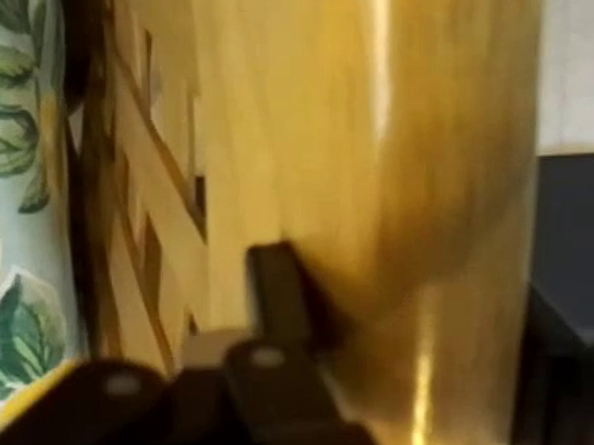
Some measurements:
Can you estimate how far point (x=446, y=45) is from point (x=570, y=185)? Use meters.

1.130 m

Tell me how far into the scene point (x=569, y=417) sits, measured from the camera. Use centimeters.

13.1 cm

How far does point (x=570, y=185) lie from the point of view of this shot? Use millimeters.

1212 mm

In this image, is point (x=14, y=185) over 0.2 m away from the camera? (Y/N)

Y

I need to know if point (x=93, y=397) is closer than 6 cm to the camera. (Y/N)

N

